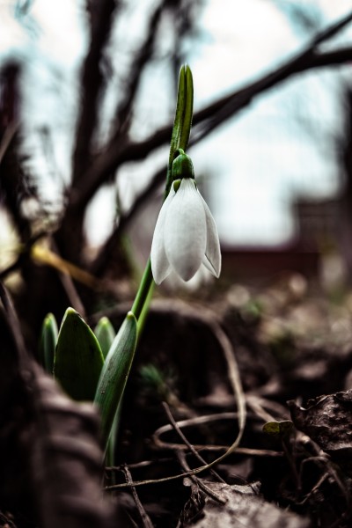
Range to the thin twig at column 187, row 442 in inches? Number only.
8.6

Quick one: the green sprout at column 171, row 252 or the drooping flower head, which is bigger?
green sprout

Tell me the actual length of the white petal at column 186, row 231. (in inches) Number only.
1.1

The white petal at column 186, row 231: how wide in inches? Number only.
0.4

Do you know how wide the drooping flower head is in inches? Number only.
0.6

